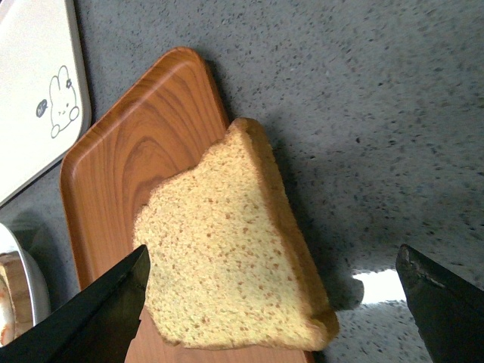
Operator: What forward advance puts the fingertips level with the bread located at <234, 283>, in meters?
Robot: about 0.036 meters
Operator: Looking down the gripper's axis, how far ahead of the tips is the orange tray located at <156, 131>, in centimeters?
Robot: about 15.3 centimeters
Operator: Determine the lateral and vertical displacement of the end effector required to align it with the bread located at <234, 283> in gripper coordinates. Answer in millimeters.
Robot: 12 millimeters to the left, then 55 millimeters down
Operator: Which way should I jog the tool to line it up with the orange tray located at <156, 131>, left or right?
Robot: left
